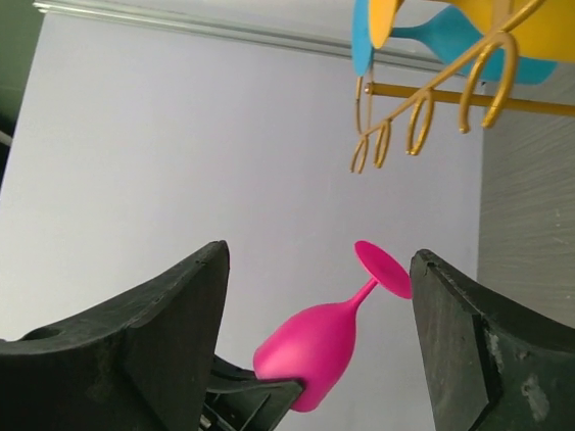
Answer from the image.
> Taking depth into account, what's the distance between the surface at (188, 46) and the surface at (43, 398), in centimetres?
Approx. 98.0 centimetres
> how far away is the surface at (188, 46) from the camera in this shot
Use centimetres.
Approx. 94.2 centimetres
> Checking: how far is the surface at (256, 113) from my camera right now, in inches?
Approx. 36.6 inches
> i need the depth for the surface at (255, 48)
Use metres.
Approx. 0.949 metres
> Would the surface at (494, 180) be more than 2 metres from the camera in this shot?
No
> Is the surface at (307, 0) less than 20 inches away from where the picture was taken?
No
